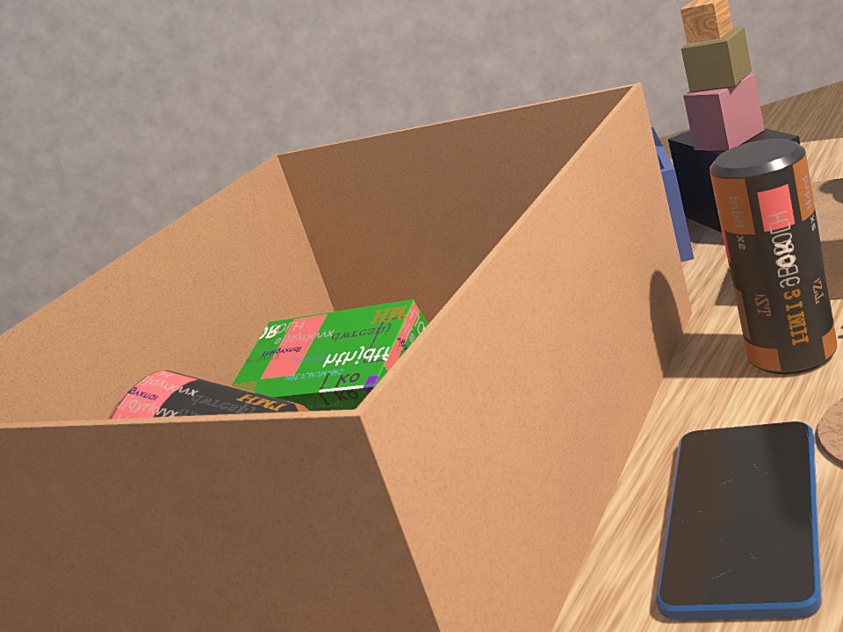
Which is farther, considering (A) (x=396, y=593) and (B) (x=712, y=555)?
(B) (x=712, y=555)

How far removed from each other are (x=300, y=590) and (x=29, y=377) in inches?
10.34

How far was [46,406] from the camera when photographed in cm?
60.3

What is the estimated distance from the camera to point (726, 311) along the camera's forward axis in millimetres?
719

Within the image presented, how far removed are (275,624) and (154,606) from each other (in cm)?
6.7

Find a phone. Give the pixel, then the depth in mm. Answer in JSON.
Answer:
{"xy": [742, 526], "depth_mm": 495}

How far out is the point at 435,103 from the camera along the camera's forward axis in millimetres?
3420

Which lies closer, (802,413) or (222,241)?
(802,413)

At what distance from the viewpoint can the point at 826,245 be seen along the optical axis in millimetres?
671

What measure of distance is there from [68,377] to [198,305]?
0.125 metres

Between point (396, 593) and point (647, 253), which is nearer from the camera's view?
point (396, 593)

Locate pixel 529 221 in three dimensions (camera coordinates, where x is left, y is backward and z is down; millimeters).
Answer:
(-52, -495, -45)

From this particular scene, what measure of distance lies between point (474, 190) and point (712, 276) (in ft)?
0.632

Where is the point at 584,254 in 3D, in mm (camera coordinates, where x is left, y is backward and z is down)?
(-88, -555, -33)

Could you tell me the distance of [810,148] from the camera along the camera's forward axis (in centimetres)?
96.4

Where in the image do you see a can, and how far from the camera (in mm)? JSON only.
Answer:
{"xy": [774, 254], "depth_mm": 585}

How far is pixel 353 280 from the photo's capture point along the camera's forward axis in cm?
84.1

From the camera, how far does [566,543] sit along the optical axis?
504 millimetres

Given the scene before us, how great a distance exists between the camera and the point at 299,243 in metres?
0.830
